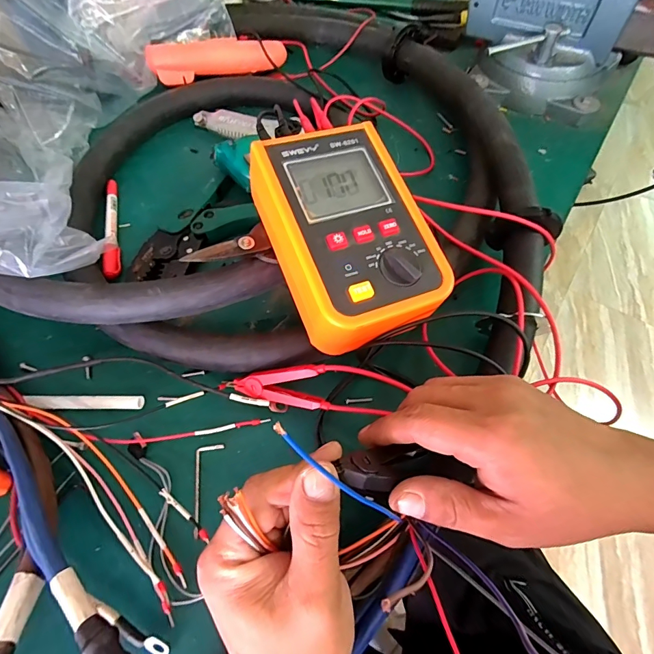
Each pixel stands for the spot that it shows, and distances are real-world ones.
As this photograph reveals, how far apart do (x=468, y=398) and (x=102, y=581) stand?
26.5cm

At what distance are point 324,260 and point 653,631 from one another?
1.222 m

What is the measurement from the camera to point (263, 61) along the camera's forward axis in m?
0.501

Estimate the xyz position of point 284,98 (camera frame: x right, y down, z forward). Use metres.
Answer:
(-0.054, -0.287, 0.490)

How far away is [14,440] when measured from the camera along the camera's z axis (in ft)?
0.905

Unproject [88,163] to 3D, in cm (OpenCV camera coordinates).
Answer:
(-26.1, -18.0, 42.8)

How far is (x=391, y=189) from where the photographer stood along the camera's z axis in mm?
286

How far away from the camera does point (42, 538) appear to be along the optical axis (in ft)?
0.754

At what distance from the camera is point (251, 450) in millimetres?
302

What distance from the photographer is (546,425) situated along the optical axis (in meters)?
0.184

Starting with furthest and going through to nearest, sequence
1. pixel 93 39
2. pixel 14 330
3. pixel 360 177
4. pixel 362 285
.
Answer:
pixel 93 39 → pixel 14 330 → pixel 360 177 → pixel 362 285

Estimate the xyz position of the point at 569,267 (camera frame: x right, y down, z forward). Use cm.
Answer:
(84.6, -20.9, 136.0)

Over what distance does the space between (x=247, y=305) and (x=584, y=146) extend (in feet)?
1.435

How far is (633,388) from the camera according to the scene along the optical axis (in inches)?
46.70

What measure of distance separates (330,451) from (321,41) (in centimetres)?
57.9

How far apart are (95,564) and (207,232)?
0.945 feet

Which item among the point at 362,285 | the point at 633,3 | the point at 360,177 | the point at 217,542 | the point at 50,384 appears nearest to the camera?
the point at 217,542

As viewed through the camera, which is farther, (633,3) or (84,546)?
(633,3)

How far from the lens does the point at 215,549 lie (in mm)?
181

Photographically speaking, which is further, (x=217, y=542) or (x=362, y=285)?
(x=362, y=285)

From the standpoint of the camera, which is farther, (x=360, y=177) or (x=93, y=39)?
(x=93, y=39)

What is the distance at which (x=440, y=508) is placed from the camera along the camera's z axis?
0.187 m

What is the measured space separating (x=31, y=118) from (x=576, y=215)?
5.327ft
